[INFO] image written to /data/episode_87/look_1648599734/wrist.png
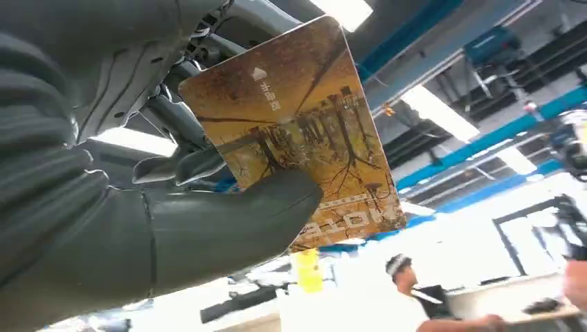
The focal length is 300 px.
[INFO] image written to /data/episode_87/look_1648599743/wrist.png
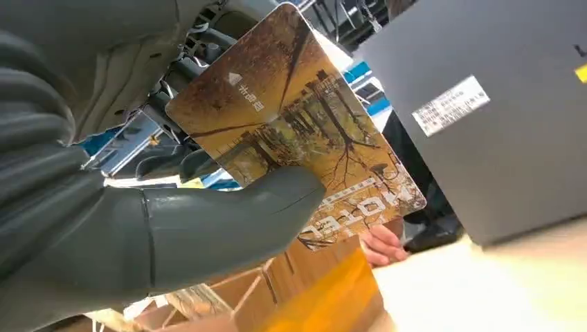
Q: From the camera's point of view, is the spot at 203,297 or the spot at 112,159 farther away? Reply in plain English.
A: Comparing how far the spot at 112,159 and the spot at 203,297 are from the camera, the farther is the spot at 112,159.
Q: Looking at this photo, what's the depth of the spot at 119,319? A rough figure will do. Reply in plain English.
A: Seen from the camera, the spot at 119,319 lies at a depth of 228 millimeters.
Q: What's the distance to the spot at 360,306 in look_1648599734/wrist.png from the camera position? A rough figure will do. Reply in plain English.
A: From where the picture was taken, the spot at 360,306 in look_1648599734/wrist.png is about 554 millimeters away.
